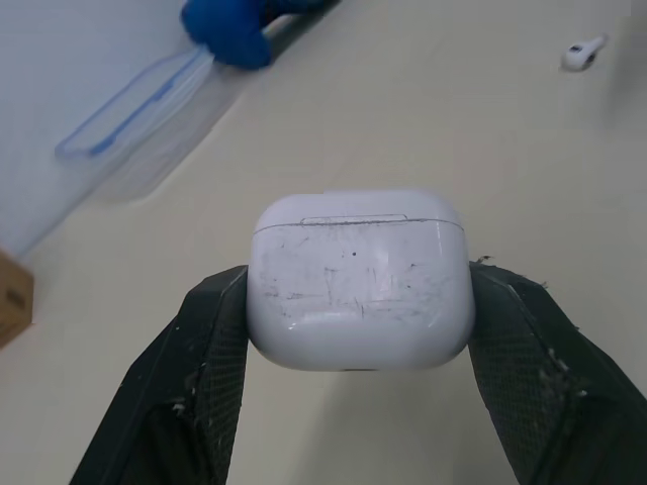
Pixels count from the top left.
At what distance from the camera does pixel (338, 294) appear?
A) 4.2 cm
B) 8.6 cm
B) 8.6 cm
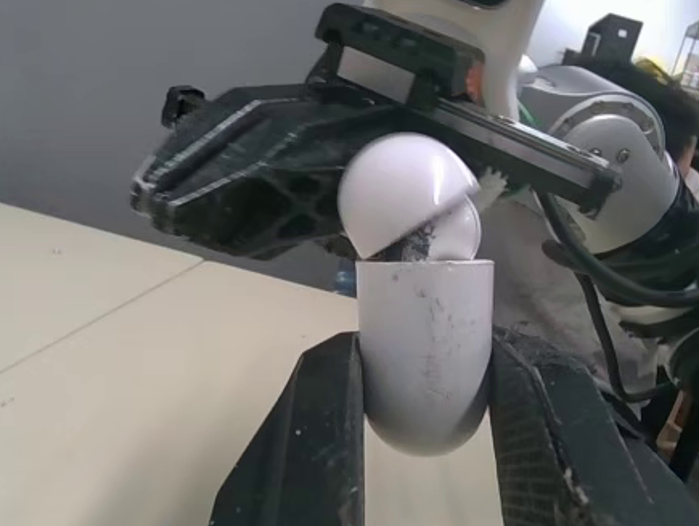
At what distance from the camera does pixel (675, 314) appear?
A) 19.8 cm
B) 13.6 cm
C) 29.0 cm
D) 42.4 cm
C) 29.0 cm
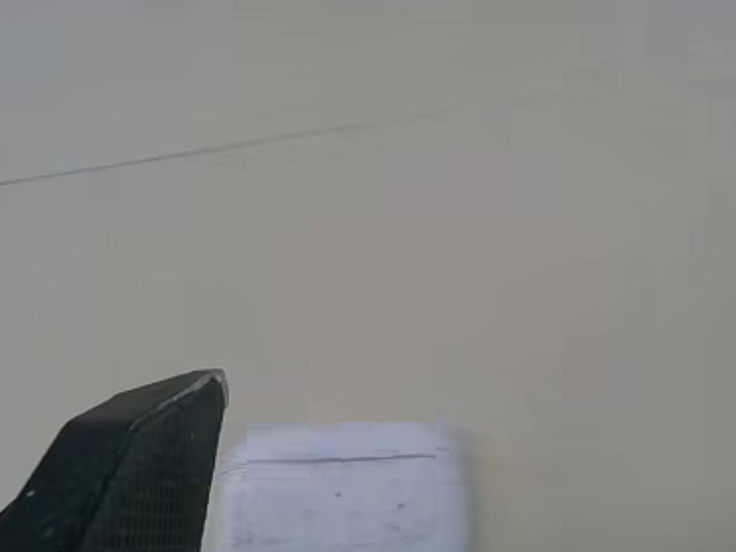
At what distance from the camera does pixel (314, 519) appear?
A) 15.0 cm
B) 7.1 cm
A) 15.0 cm
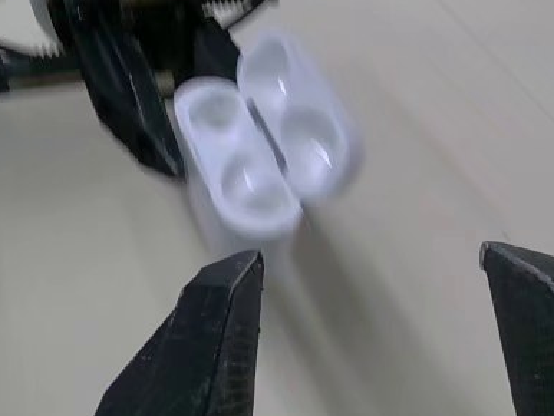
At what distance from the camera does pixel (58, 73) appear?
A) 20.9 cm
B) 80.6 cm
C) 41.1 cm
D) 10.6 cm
A) 20.9 cm
